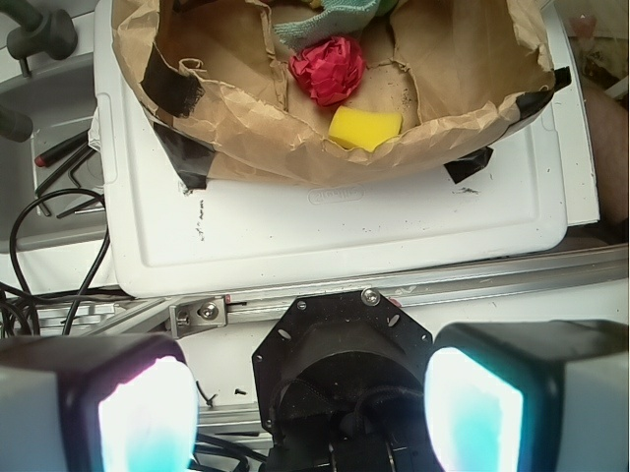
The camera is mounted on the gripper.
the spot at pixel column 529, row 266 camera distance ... 28.4 cm.
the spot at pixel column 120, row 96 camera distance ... 29.1 cm.
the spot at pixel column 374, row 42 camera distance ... 28.2 cm.
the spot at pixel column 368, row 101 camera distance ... 28.0 cm.
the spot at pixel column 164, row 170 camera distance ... 29.1 cm.
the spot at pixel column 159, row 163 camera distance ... 29.1 cm.
